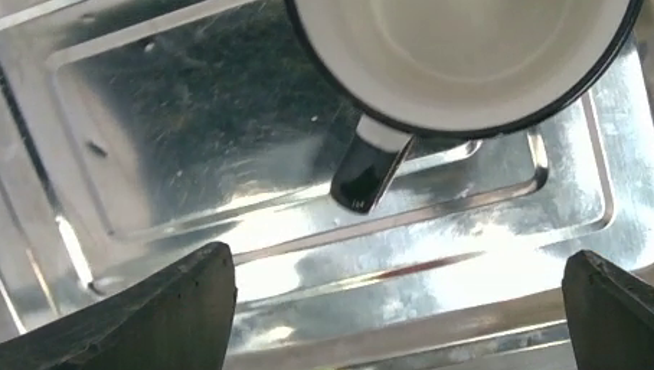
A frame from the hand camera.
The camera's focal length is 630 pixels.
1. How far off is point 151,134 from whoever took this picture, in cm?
About 28.7 centimeters from the camera.
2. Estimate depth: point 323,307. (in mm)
Estimated at 286 millimeters.
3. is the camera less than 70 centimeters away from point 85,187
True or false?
True.
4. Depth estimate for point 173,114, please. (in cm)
I'd estimate 28.2 centimeters.
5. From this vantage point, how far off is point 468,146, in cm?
Its depth is about 25.2 centimeters.
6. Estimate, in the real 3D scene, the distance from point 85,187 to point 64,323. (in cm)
21.0 centimeters
